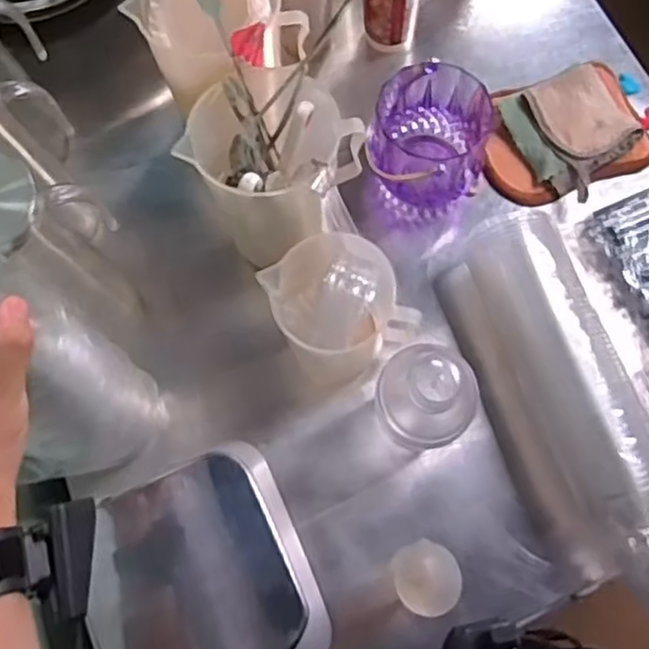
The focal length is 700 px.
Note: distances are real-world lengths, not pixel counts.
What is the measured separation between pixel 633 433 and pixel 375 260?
284 mm

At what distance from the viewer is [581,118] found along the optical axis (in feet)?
2.570

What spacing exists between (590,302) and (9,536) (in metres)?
0.537

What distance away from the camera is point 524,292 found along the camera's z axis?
27.47 inches

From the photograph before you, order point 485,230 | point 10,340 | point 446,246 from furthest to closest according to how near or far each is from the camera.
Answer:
point 446,246 → point 485,230 → point 10,340

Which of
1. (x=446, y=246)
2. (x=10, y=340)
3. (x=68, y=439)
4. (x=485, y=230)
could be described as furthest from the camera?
(x=446, y=246)

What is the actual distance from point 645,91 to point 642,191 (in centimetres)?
16.5

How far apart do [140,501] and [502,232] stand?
0.481m

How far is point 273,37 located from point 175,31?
9.7 centimetres

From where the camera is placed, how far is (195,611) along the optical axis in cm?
77.8

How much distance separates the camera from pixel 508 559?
692 millimetres

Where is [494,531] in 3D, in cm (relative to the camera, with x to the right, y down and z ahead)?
(17.0, 19.9, 70.4)

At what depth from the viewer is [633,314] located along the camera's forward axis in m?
0.733

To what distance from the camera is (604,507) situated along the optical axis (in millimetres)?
652

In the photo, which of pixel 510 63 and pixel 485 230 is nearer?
pixel 485 230

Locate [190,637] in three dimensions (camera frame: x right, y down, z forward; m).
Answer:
(-0.134, 0.317, 0.775)

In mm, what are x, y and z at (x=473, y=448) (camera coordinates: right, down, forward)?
(154, 123, 722)

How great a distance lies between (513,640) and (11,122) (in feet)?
1.935

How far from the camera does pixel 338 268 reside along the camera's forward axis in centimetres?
62.3

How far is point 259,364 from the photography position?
92.0cm

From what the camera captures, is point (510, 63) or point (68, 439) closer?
point (68, 439)

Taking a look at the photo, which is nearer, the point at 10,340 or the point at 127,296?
the point at 10,340

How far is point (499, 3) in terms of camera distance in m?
0.929
